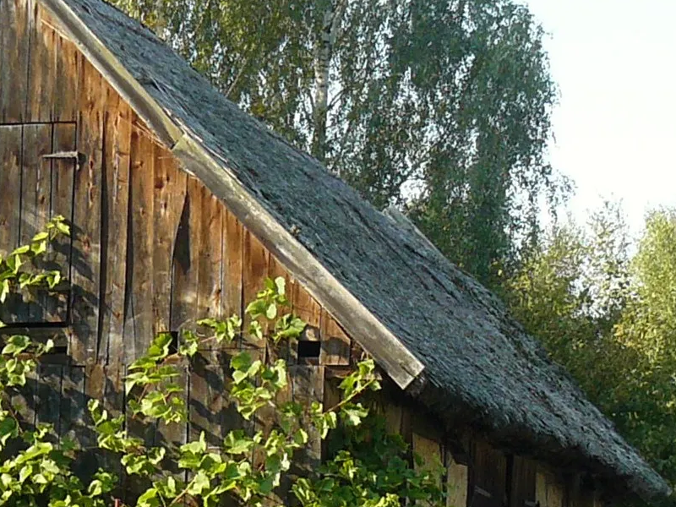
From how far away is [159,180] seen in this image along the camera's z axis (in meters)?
14.7

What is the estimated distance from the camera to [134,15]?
3282 centimetres

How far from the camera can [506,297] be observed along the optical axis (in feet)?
111

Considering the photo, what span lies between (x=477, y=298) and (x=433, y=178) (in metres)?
11.1

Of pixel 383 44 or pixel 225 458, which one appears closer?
pixel 225 458

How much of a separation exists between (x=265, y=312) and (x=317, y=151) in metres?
21.1

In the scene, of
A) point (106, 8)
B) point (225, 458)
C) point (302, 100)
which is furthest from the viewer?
point (302, 100)

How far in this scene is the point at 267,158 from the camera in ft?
60.4

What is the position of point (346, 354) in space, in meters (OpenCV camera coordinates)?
(0.06, 0.77, 13.91)

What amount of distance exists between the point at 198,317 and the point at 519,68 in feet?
74.6

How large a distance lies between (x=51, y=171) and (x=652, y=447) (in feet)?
54.0

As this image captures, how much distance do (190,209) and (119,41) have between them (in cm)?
278

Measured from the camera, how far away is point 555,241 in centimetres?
4315

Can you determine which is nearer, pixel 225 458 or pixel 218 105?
pixel 225 458

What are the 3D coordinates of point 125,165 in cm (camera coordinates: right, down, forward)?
(-174, -72, 1483)

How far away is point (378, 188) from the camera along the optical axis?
117 feet

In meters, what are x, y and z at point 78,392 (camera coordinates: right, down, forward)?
(-2.11, 1.13, 14.62)

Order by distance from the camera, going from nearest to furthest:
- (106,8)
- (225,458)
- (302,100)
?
(225,458), (106,8), (302,100)

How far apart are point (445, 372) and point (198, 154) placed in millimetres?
2559

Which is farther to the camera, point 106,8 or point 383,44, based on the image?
point 383,44

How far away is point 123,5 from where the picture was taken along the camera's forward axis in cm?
3216

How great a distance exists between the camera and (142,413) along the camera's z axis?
46.9 feet

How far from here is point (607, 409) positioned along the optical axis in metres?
29.8
